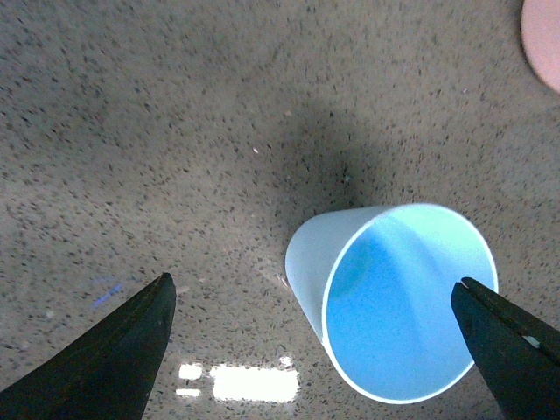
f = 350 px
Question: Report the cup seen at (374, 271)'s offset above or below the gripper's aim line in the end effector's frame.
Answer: Move 0.059 m down.

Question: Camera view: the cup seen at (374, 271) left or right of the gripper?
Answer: It's right for the cup seen at (374, 271).

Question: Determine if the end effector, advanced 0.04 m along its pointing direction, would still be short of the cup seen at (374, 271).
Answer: Yep.

